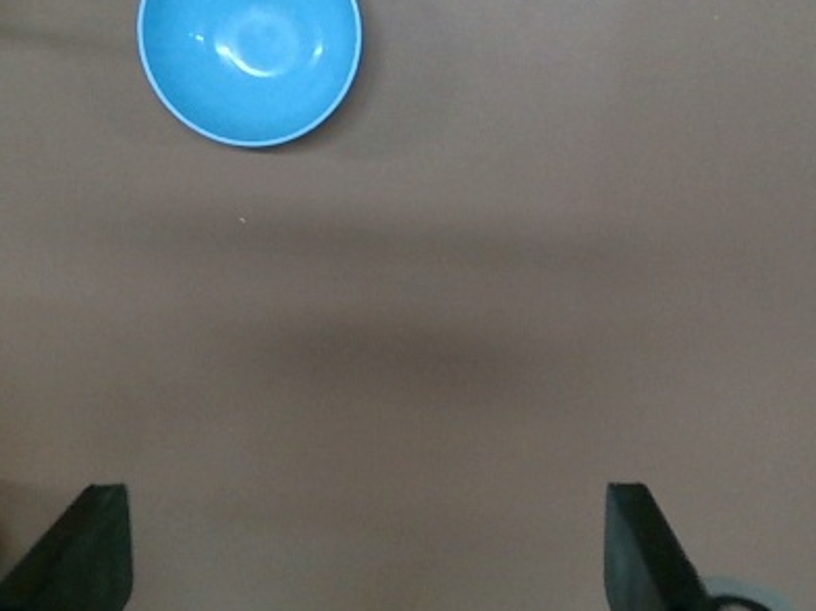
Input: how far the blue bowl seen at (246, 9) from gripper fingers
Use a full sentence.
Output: The gap between the jaw tips and the blue bowl is about 41.0 cm.
